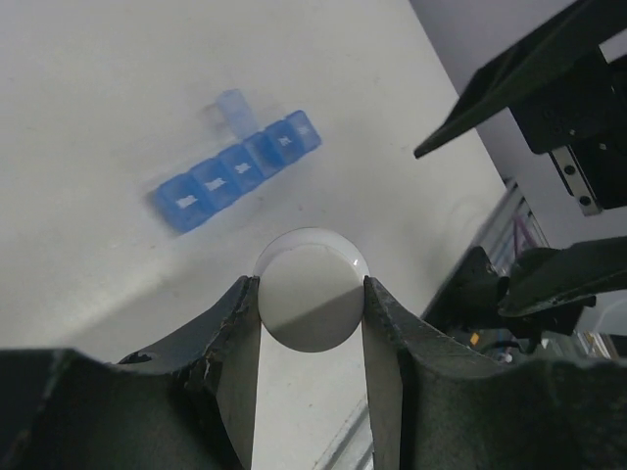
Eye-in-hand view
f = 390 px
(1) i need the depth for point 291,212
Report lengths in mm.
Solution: 366 mm
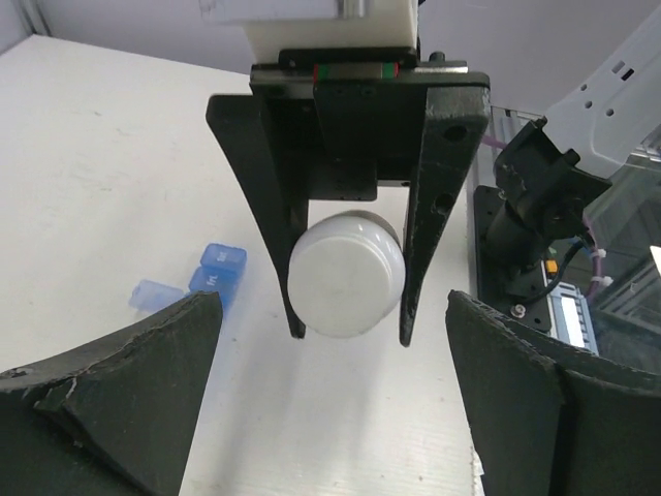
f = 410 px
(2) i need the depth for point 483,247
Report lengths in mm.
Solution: 443 mm
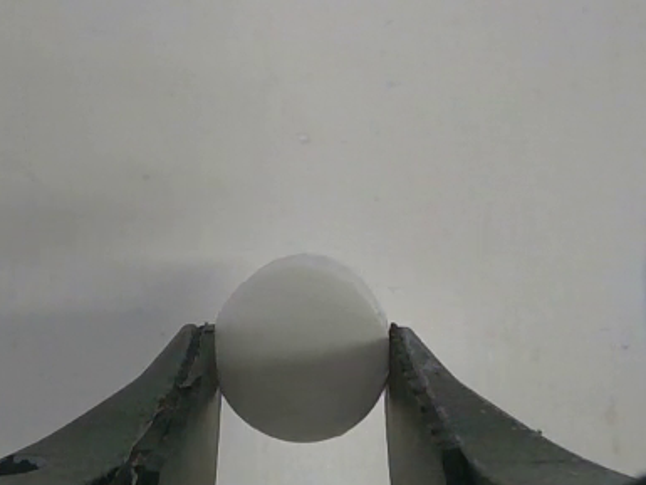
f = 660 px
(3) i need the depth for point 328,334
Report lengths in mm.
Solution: 138 mm
